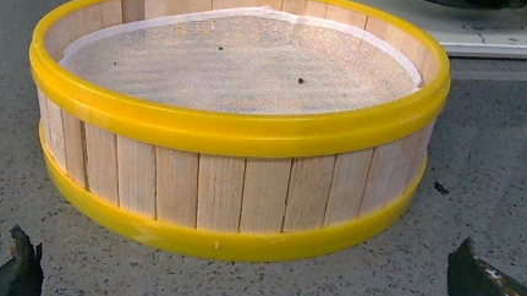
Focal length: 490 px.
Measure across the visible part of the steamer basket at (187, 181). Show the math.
Actual size ≈ 17.8 cm
Edge pixels: (41, 106), (430, 136)
Apparent size = √((430 − 41)² + (136 − 106)²) = 390 px
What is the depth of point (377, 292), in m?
0.197
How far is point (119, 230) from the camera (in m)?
0.218
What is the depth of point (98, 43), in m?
0.319
